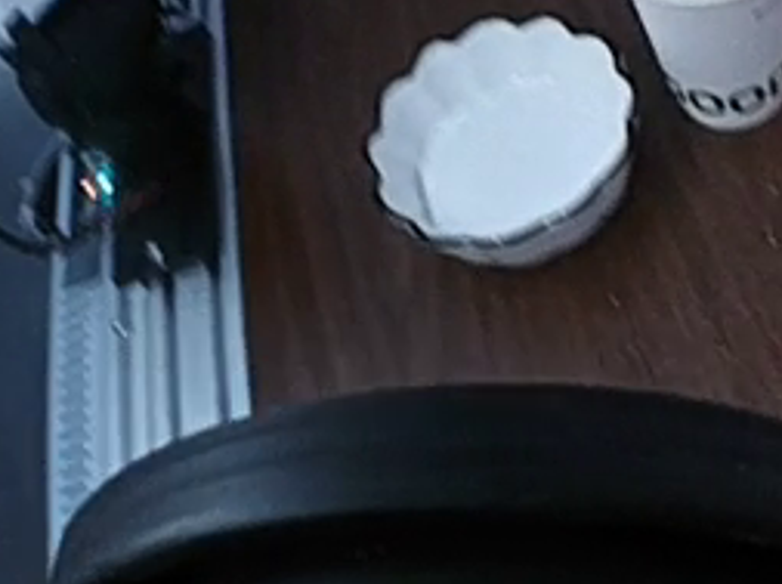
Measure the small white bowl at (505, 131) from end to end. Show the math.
Actual span ≈ 13.4 cm
Edge pixels: (369, 140), (629, 140)
Apparent span = 629 - 369 = 260 px
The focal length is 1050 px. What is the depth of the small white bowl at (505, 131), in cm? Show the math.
Depth = focal length × actual span / apparent span = 1050 × 13.4 / 260 = 54.1 cm
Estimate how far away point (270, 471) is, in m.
0.062
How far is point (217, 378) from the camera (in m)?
0.532
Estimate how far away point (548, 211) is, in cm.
51.0
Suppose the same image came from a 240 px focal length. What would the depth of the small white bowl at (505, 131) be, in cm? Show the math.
Depth = focal length × actual span / apparent span = 240 × 13.4 / 260 = 12.4 cm
